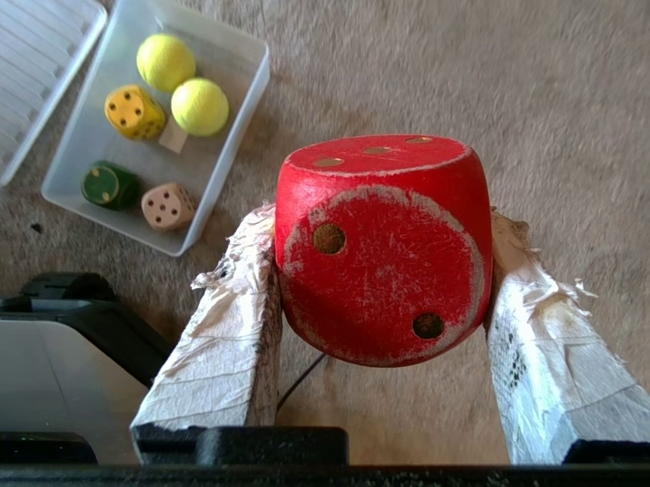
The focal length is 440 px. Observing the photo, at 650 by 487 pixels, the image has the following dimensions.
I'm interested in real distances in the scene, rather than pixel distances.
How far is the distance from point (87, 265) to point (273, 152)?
0.977 feet

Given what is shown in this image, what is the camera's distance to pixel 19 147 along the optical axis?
596mm

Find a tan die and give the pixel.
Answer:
(167, 205)

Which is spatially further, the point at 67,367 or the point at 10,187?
the point at 10,187

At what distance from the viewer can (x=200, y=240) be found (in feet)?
1.973

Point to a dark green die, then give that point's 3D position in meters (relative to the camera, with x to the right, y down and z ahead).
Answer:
[106,185], at (-0.266, -0.070, 0.545)

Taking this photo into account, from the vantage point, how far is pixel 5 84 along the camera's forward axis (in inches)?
23.37

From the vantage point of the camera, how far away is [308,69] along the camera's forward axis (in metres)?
0.580

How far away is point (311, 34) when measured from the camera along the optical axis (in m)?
0.576

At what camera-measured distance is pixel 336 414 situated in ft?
2.031

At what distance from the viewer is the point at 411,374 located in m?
0.605

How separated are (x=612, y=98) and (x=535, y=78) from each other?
0.107 meters

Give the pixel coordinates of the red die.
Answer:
(380, 247)

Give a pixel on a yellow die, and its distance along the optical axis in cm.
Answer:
(133, 111), 53.8 cm

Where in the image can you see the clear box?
(232, 146)

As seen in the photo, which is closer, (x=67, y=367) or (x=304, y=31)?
(x=67, y=367)

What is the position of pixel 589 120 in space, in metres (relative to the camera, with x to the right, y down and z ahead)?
(0.350, -0.163, 0.566)

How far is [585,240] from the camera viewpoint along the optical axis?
1.902 ft

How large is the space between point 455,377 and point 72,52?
67.3 centimetres

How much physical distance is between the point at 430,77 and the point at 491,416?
47.3cm

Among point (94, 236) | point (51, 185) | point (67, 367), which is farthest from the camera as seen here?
point (94, 236)

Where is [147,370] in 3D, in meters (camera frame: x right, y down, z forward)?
(-0.149, 0.107, 0.373)
